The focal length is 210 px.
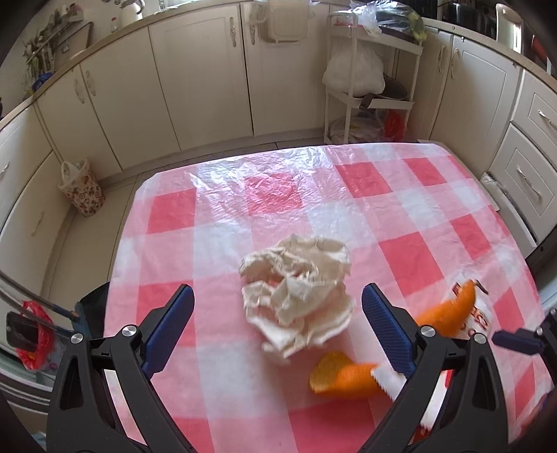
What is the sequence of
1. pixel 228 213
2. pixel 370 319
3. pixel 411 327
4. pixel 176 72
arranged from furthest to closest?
pixel 176 72 > pixel 228 213 > pixel 370 319 > pixel 411 327

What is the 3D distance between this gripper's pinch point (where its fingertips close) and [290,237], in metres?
0.033

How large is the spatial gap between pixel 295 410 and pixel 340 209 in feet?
0.583

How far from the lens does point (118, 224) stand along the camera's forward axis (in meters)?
0.781

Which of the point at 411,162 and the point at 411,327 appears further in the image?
the point at 411,162

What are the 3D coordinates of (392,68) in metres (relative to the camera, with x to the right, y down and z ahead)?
(0.571, -0.783, 0.732)

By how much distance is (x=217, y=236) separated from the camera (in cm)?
18.9

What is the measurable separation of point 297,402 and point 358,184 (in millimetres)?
217

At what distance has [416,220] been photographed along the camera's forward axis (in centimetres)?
19.2

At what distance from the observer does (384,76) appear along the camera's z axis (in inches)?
26.26

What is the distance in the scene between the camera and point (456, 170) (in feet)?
0.795

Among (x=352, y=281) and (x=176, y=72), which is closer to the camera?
(x=352, y=281)

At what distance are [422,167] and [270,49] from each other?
2.537ft

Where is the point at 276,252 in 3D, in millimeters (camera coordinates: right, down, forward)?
(0, 18, 146)

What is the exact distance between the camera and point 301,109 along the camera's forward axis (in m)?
0.878

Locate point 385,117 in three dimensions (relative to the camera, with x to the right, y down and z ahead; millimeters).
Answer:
(519, -520, 837)

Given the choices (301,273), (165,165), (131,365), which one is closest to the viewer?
(131,365)

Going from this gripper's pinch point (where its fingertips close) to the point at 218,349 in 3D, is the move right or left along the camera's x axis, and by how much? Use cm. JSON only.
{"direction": "left", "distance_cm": 4.1}

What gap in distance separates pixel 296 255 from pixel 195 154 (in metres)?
1.016

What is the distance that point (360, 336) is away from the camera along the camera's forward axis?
0.132 meters

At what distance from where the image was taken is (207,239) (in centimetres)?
18.7

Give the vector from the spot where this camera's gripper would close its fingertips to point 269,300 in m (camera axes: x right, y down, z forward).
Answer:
(-0.004, 0.009, -0.010)

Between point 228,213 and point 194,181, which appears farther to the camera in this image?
point 194,181

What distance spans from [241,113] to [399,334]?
98.8cm

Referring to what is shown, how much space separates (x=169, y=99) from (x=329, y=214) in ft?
2.982

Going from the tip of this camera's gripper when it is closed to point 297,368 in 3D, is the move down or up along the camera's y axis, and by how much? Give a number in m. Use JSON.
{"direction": "down", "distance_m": 0.060}

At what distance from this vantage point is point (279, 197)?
217 mm
